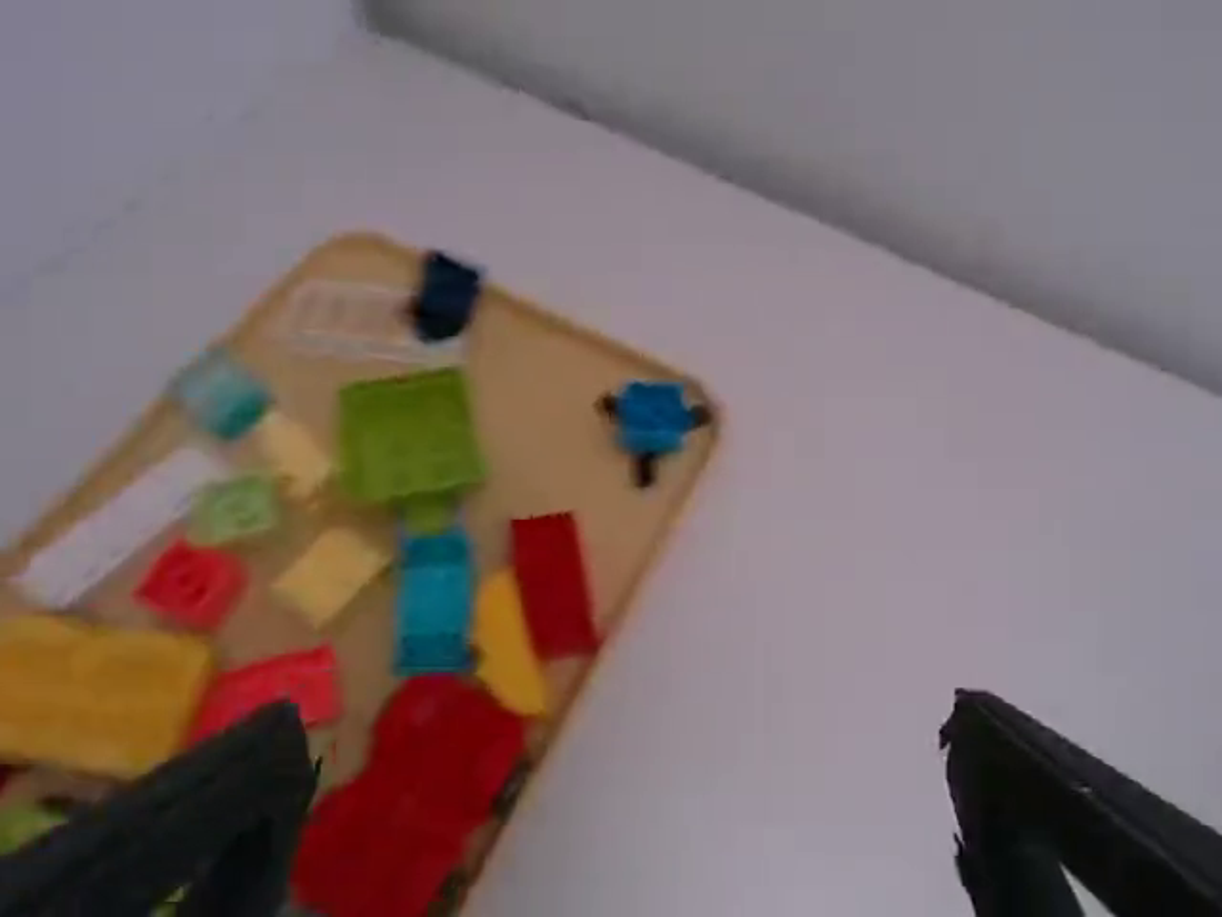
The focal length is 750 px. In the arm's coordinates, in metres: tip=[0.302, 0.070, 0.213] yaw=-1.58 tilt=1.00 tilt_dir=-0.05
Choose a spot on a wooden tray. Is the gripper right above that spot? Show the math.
Wooden tray: at (671, 491)
Going straight down, the gripper lands at: (592, 861)
Offset right in the image ~ 0.037 m
Offset up in the image ~ 0.170 m
Image right, in the arm's axes = (cos(yaw), sin(yaw)) = (cos(-1.58), sin(-1.58)) = (-0.009, -1.000)
Image up, in the arm's axes = (-sin(yaw), cos(yaw)) = (1.000, -0.009)
Move = offset right * image right + offset up * image up = 0.037 * (-0.009, -1.000) + 0.170 * (1.000, -0.009) = (0.170, -0.039) m
Goal = tip + move = (0.302, 0.070) + (0.170, -0.039) = (0.472, 0.031) m
Distance to move = sqrt(0.170**2 + (-0.039)**2) = 0.174 m
Lined up (within 0.02 m)? 0.174 >= 0.02, so no
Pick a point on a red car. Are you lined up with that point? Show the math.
Red car: at (413, 795)
Going straight down, the gripper lands at: (592, 861)
Offset right in the image ~ -0.070 m
Offset up in the image ~ 0.021 m
Image right, in the arm's axes = (cos(yaw), sin(yaw)) = (cos(-1.58), sin(-1.58)) = (-0.009, -1.000)
Image up, in the arm's axes = (-sin(yaw), cos(yaw)) = (1.000, -0.009)
Move = offset right * image right + offset up * image up = -0.070 * (-0.009, -1.000) + 0.021 * (1.000, -0.009) = (0.022, 0.070) m
Goal = tip + move = (0.302, 0.070) + (0.022, 0.070) = (0.324, 0.140) m
Distance to move = sqrt(0.022**2 + 0.070**2) = 0.073 m
Lined up (within 0.02 m)? 0.073 >= 0.02, so no
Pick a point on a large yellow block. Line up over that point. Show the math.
Large yellow block: at (96, 688)
Going straight down, the gripper lands at: (592, 861)
Offset right in the image ~ -0.207 m
Offset up in the image ~ 0.061 m
Image right, in the arm's axes = (cos(yaw), sin(yaw)) = (cos(-1.58), sin(-1.58)) = (-0.009, -1.000)
Image up, in the arm's axes = (-sin(yaw), cos(yaw)) = (1.000, -0.009)
Move = offset right * image right + offset up * image up = -0.207 * (-0.009, -1.000) + 0.061 * (1.000, -0.009) = (0.063, 0.206) m
Goal = tip + move = (0.302, 0.070) + (0.063, 0.206) = (0.365, 0.276) m
Distance to move = sqrt(0.063**2 + 0.206**2) = 0.215 m
Lined up before moving (within 0.02 m)? 0.215 >= 0.02, so no
